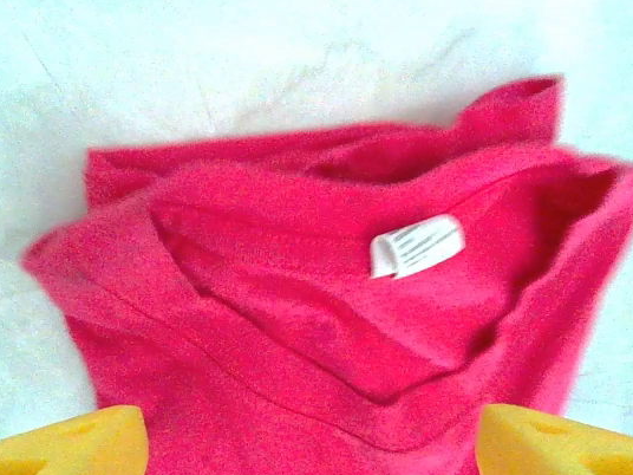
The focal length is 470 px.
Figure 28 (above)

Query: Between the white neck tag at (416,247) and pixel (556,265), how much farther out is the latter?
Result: 4.0 centimetres.
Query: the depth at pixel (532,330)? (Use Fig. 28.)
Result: 19.7 centimetres.
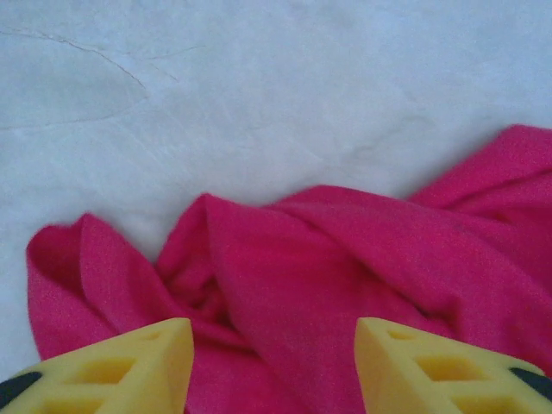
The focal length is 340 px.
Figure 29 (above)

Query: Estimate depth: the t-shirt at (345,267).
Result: 16.8 centimetres.
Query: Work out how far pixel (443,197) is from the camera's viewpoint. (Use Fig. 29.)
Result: 20.9 centimetres.
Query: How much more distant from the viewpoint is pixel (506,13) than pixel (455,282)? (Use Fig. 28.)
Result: 3.6 centimetres.
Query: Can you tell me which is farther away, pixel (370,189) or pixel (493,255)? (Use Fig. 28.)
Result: Pixel (493,255).
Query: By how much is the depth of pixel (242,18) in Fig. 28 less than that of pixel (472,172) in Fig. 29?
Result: 5.8 centimetres.
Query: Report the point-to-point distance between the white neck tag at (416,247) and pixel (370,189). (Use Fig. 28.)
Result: 2.3 centimetres.
